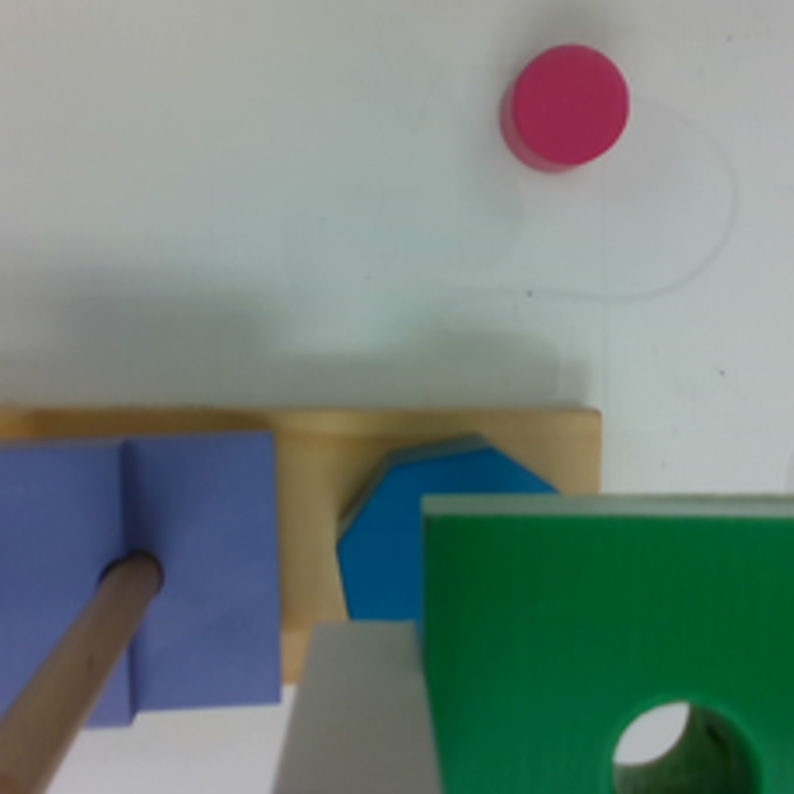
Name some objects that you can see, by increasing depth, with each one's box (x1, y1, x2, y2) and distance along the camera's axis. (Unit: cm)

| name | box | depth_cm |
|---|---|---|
| blue block | [339, 437, 556, 630] | 30.1 |
| blue block | [122, 434, 283, 710] | 30.2 |
| red cylinder | [500, 45, 630, 171] | 31.6 |

